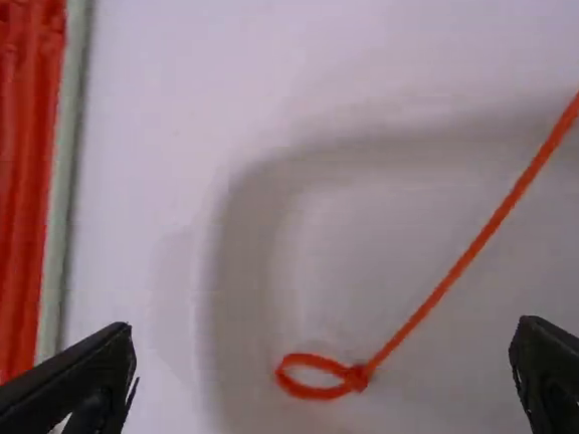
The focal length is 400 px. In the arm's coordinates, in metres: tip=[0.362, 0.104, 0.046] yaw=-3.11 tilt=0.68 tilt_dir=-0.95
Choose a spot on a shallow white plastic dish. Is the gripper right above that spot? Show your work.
Shallow white plastic dish: pixel (340, 230)
Where the gripper would land: (407, 294)
Offset right in the image ≈ -0.031 m
Offset up in the image ≈ 0.028 m
Image right, in the arm's axes = (cos(yaw), sin(yaw)) = (cos(-3.11), sin(-3.11)) = (-1.000, -0.032)
Image up, in the arm's axes = (-sin(yaw), cos(yaw)) = (0.032, -1.000)
Move = offset right · image right + offset up · image up = -0.031 · (-1.000, -0.032) + 0.028 · (0.032, -1.000) = (0.032, -0.027) m
New position = tip + move = (0.362, 0.104) + (0.032, -0.027) = (0.394, 0.077) m
Distance to move = √(0.032² + (-0.027)²) = 0.042 m
Lined up (within 0.02 m)? 0.042 ≥ 0.02, so no
